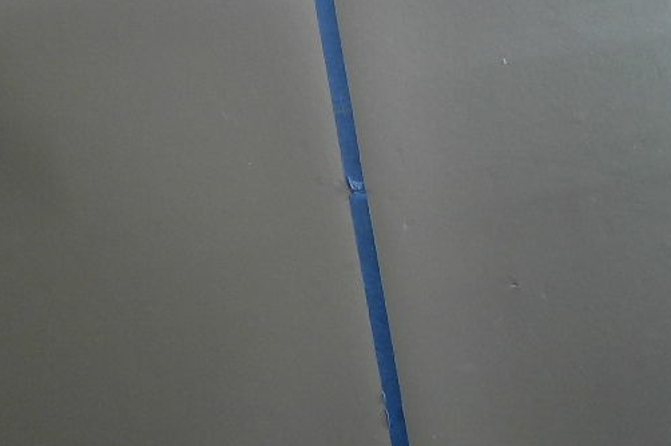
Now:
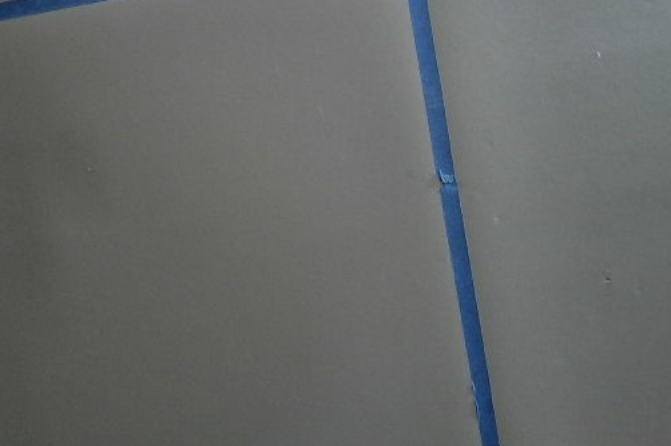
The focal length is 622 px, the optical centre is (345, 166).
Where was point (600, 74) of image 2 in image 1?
[506, 80]
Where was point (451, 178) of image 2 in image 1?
[360, 185]
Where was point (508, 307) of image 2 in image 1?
[418, 315]
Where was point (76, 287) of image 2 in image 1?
out of view
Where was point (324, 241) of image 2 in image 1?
[229, 251]
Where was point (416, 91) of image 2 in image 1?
[324, 96]
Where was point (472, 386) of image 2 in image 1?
[382, 395]
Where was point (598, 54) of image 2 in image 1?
[504, 60]
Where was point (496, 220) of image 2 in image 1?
[405, 227]
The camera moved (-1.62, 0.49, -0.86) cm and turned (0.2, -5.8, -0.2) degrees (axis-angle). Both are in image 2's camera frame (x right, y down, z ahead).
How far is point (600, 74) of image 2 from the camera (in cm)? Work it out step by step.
In image 1: (506, 80)
Lens distortion: small
With the camera's turn undone = (506, 80) rotated by (-0.2, 5.8, 0.2) degrees = (575, 80)
Shift in x = 575 - 600 = -25 px
Pixels from centre = 575 - 345 = 230 px
Depth = (focal length * move right - pixels from centre * move ahead) / shift = (622 * (-1.62) - 230 * (-0.86)) / (-25) = (-1007.64 - (-197.8)) / (-25) = -809.84 / (-25) = 32.4 cm
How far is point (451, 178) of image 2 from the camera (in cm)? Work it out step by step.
In image 1: (360, 185)
Lens distortion: small
With the camera's turn undone = (360, 185) rotated by (-0.2, 5.8, 0.2) degrees = (423, 187)
Shift in x = 423 - 451 = -28 px
Pixels from centre = 423 - 345 = 78 px
Depth = (focal length * move right - pixels from centre * move ahead) / shift = (622 * (-1.62) - 78 * (-0.86)) / (-28) = (-1007.64 - (-67.08)) / (-28) = -940.56 / (-28) = 33.6 cm
